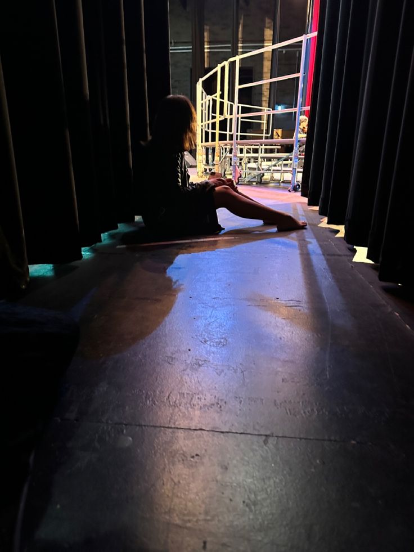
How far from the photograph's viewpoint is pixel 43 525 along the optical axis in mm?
459

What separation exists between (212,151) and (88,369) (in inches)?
330

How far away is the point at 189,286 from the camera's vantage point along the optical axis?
1.25 m

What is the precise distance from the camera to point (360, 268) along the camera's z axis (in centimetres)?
143

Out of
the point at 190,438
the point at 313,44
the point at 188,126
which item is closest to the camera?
the point at 190,438

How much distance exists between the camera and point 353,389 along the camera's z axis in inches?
28.2

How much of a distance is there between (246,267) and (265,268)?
7 cm

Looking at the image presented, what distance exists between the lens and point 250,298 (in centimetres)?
115

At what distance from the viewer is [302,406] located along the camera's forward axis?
672mm

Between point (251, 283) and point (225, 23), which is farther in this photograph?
point (225, 23)

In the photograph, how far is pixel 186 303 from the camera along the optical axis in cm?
112

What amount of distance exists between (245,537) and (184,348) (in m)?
0.46

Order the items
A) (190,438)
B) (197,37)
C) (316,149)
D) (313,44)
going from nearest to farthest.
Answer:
1. (190,438)
2. (316,149)
3. (313,44)
4. (197,37)

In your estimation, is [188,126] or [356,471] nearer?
[356,471]

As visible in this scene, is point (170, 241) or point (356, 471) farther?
point (170, 241)

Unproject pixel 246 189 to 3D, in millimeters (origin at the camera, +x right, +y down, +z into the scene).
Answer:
(439, -972, 3986)

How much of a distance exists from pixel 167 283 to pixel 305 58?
2.94 meters

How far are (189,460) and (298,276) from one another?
923 millimetres

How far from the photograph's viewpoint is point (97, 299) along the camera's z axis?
115cm

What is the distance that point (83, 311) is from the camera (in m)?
1.06

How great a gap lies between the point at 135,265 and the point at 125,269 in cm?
7

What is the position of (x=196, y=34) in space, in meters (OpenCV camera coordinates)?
(-0.25, -5.50, 8.10)

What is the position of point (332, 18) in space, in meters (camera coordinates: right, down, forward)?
(0.74, -1.51, 2.09)
